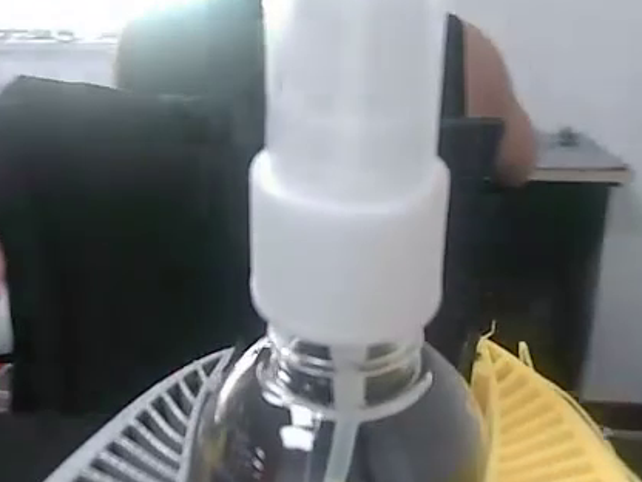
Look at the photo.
What's the z-distance of the spot at pixel x=198, y=323 from the camera?
[a] 1.24 m [b] 0.65 m [c] 2.37 m [d] 4.50 m
Answer:
b
Ranking the spot at pixel x=585, y=169 and the spot at pixel x=131, y=320 by distance from the camera, which comes out farther?
[a] the spot at pixel x=131, y=320 [b] the spot at pixel x=585, y=169
Answer:
b
Is the spot at pixel x=405, y=374 at a shallower depth than the spot at pixel x=113, y=139?
[a] No [b] Yes
Answer:
b
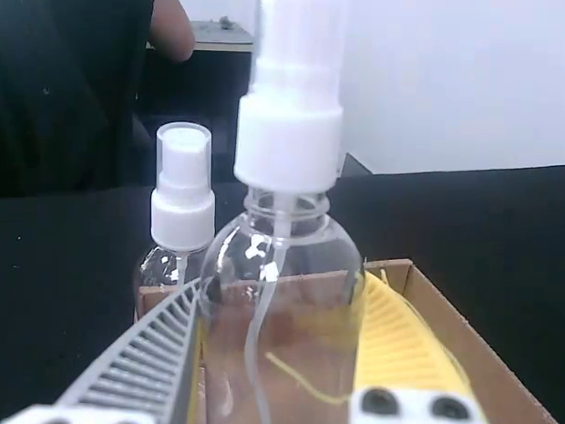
What's the z-distance of the spot at pixel x=25, y=253 from the camera?
[a] 0.56 m [b] 0.31 m
Answer:
b
Ranking the spot at pixel x=164, y=170 and the spot at pixel x=550, y=254 by distance from the camera, which comes out farther?
[a] the spot at pixel x=550, y=254 [b] the spot at pixel x=164, y=170
Answer:
a
Is the spot at pixel x=465, y=311 at a shallower depth than the spot at pixel x=489, y=262?
[a] Yes [b] No
Answer:
a
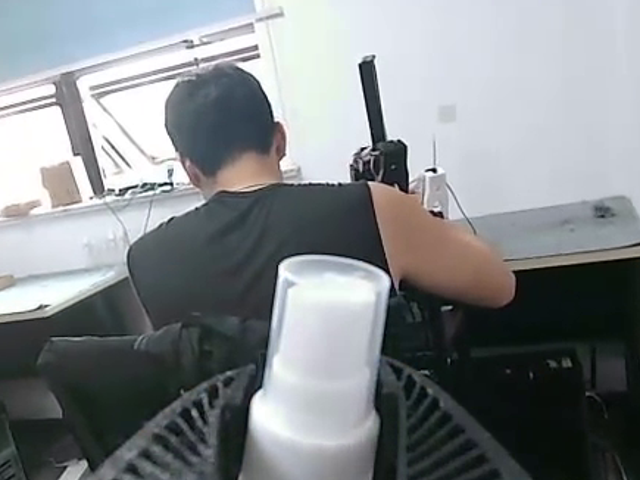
What's the z-distance of the spot at pixel x=2, y=111 from the camera?
[a] 2.54 m [b] 4.24 m
Answer:
a
Ranking the spot at pixel x=190, y=248 and the spot at pixel x=130, y=177 by distance from the camera, which comes out farther?
[a] the spot at pixel x=190, y=248 [b] the spot at pixel x=130, y=177
Answer:
b
Is the spot at pixel x=169, y=31 at a shallower depth than the spot at pixel x=208, y=287?
[a] Yes [b] No
Answer:
b
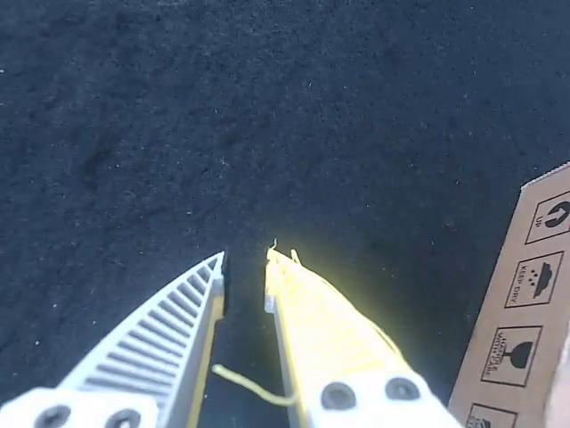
What's the z-distance of the spot at pixel x=103, y=45 from the camera?
[a] 0.18 m [b] 0.09 m [c] 0.35 m [d] 0.04 m
Answer:
a
Ranking the spot at pixel x=82, y=79 and the spot at pixel x=122, y=368 by distance from the camera, which comes out farther?
[a] the spot at pixel x=122, y=368 [b] the spot at pixel x=82, y=79
Answer:
b
Is the spot at pixel x=356, y=386 at a shallower depth than the spot at pixel x=31, y=158?
[a] No [b] Yes
Answer:
b
